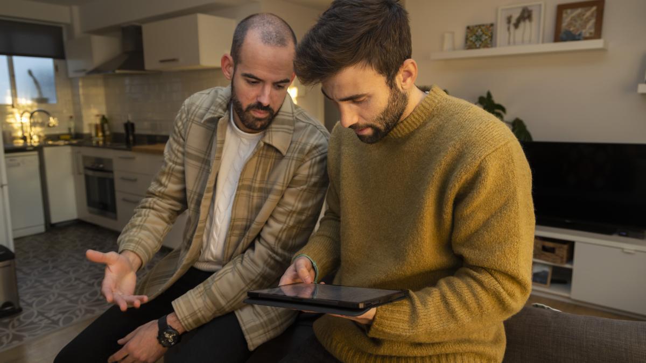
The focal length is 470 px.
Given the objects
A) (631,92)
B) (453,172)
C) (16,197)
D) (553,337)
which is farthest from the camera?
(16,197)

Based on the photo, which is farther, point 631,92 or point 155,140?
point 155,140

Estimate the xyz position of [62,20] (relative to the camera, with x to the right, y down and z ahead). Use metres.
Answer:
(-3.01, -1.85, 5.45)

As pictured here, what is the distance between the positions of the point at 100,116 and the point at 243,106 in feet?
16.4

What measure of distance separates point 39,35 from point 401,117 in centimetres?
568

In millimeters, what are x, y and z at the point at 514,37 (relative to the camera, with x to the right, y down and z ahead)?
(1342, -1005, 3309)

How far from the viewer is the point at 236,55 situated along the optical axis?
1441 mm

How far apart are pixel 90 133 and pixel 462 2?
14.8ft

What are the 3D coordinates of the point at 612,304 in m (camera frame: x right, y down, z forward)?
(1.78, 0.76, 2.91)

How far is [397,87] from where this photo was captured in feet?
3.48

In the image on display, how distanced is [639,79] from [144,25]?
4.12 meters

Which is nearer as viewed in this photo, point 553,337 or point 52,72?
point 553,337

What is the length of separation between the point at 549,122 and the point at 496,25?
798 millimetres

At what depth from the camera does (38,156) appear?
4.83 m

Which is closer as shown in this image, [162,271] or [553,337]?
[553,337]

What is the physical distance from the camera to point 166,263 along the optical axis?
1.65 meters

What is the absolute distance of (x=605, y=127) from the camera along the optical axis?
123 inches

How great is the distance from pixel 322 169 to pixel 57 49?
5.36 m

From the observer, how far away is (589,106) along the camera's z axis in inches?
124

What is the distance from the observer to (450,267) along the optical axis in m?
1.10

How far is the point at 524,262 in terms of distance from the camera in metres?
0.95

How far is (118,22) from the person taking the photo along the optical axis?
493 centimetres

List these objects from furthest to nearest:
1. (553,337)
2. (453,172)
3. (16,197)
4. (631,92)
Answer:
(16,197) → (631,92) → (553,337) → (453,172)
